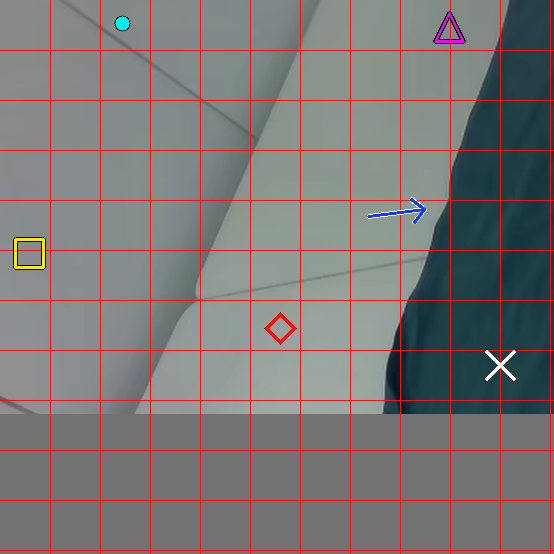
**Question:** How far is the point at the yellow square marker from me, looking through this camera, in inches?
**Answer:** 36 inches

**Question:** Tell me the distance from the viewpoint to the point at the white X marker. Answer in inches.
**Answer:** 20 inches

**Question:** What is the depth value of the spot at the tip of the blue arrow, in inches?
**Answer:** 26 inches

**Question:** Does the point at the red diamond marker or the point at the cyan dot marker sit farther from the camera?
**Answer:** The point at the cyan dot marker

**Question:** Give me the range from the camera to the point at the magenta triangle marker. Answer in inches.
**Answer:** 31 inches

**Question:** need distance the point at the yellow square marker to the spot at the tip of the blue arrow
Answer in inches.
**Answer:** 17 inches

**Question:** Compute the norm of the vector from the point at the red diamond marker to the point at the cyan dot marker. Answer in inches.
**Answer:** 16 inches

